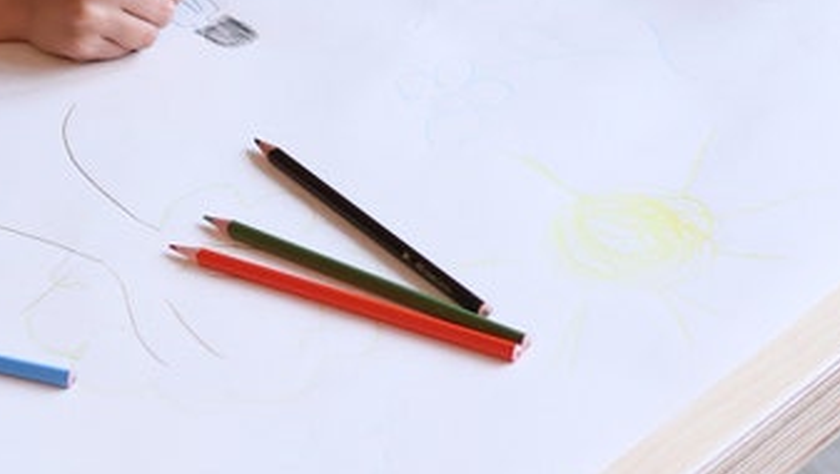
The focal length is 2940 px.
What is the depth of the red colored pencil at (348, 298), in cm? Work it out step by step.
Opposite edges: (173, 248), (518, 354)
Real span across the line of sight ~ 15.0 cm
Span in pixels = sqrt((518 - 173)**2 + (354 - 248)**2) = 361 px
Distance = focal length * real span / span in pixels = 2940 * 15.0 / 361 = 122.2 cm
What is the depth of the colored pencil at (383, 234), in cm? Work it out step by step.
Opposite edges: (253, 145), (484, 318)
Real span across the line of sight ~ 12.3 cm
Span in pixels = sqrt((484 - 253)**2 + (318 - 145)**2) = 289 px
Distance = focal length * real span / span in pixels = 2940 * 12.3 / 289 = 125.1 cm
